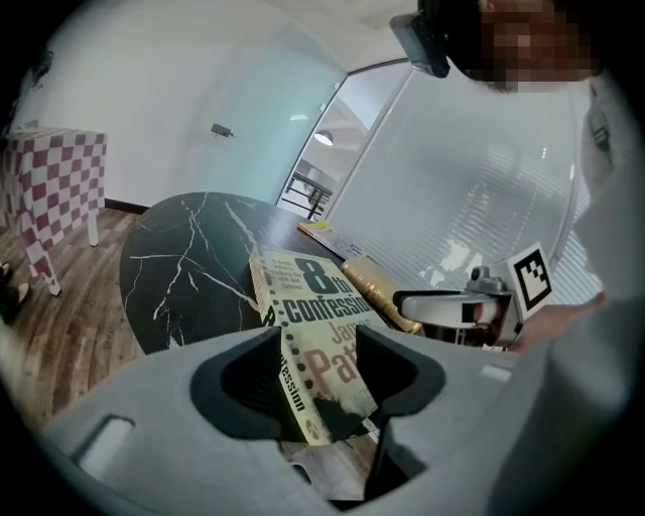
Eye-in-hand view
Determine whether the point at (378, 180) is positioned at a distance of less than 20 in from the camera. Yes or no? no
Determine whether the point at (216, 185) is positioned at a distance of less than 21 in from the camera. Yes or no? no
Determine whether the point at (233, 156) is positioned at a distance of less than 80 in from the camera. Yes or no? yes
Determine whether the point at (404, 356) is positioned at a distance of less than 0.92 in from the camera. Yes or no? no
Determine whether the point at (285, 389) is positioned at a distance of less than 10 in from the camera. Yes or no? yes
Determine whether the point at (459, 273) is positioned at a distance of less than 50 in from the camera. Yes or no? yes
